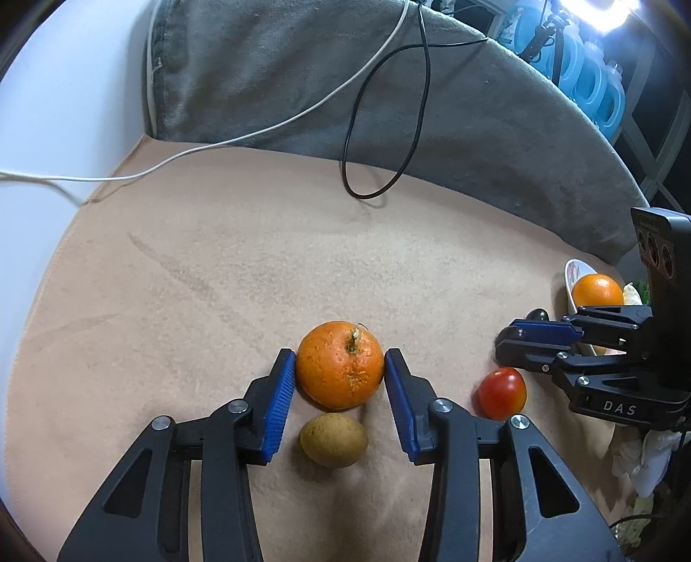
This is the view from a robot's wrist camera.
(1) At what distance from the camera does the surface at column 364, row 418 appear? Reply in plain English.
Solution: Roughly 11.8 centimeters.
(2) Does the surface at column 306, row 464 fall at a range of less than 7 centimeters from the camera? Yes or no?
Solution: no
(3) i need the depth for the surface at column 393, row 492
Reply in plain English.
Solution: 9.6 centimeters or so.
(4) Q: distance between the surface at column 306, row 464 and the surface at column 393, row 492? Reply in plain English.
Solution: Estimated: 4.4 centimeters.
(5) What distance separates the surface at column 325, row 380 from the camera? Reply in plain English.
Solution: It's 10.4 centimeters away.
